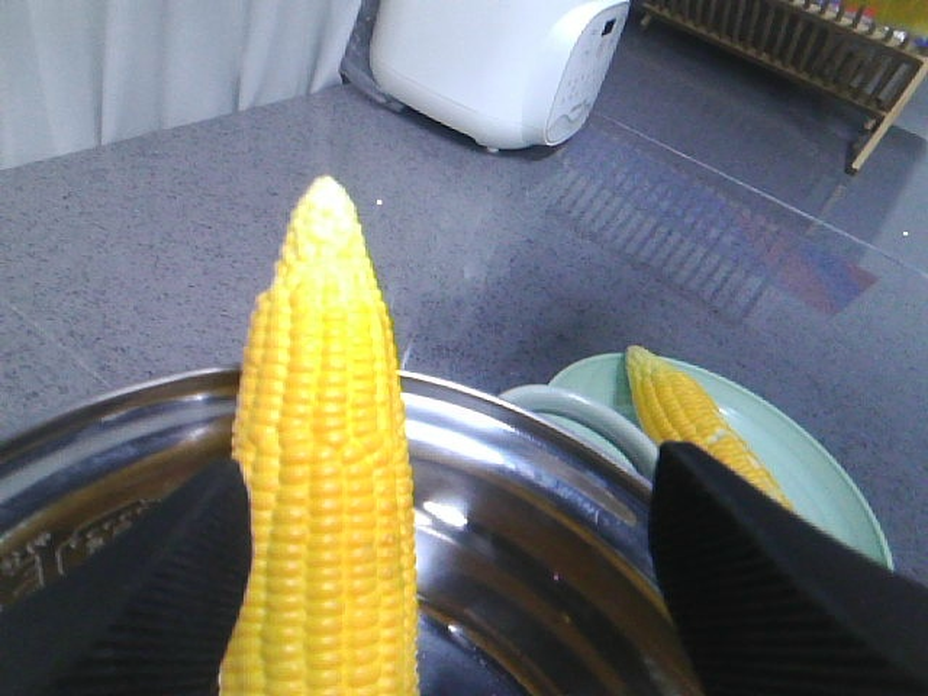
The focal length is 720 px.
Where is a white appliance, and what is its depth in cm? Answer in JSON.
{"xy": [495, 65], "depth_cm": 63.3}
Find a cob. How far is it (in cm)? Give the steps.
Location: (326, 477)
Edges: (232, 435), (405, 435)
Size in pixels = 405 - 232 = 173 px
Physical size ~ 4.0 cm
Distance = focal length * physical size / size in pixels = 720 * 4.0 / 173 = 16.6 cm
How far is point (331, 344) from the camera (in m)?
0.167
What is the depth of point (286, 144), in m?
0.609
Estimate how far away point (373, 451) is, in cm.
16.3
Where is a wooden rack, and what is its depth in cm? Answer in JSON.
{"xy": [812, 50], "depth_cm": 109.7}
